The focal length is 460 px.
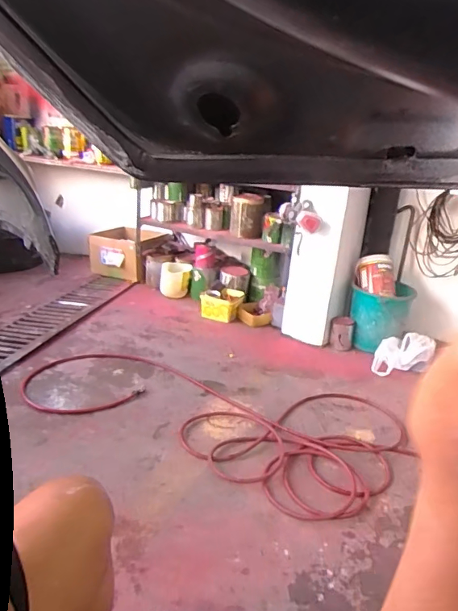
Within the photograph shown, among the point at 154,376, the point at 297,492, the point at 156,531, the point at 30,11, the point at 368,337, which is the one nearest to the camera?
the point at 30,11

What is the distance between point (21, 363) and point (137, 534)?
1084 mm

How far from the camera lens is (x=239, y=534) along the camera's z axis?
1.164 metres

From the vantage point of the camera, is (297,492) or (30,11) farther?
(297,492)

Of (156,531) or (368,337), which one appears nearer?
(156,531)

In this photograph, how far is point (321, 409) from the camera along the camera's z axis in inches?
68.31

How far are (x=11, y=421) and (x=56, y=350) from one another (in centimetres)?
53.4

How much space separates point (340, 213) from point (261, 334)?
2.396ft

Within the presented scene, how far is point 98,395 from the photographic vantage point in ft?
5.742

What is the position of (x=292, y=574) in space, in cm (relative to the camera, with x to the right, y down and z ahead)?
(14.8, 62.8, 107.3)

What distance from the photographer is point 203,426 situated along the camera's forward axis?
159.1 centimetres

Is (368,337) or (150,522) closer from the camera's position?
(150,522)

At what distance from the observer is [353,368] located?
2025mm

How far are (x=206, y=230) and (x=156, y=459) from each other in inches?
59.59

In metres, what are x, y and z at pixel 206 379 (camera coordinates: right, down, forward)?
(-0.098, 0.314, 1.958)

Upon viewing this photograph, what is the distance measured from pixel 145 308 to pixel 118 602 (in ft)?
5.881

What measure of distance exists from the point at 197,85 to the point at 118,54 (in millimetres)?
26

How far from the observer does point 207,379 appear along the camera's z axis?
6.437 ft

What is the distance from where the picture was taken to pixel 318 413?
171.7 centimetres

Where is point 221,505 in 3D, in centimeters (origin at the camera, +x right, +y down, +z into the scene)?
(-2.1, 54.4, 125.3)

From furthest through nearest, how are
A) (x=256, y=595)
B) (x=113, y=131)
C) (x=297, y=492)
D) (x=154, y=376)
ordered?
1. (x=154, y=376)
2. (x=297, y=492)
3. (x=256, y=595)
4. (x=113, y=131)

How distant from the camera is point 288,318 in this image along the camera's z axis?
233.3 centimetres

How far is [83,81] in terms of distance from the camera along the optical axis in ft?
0.524
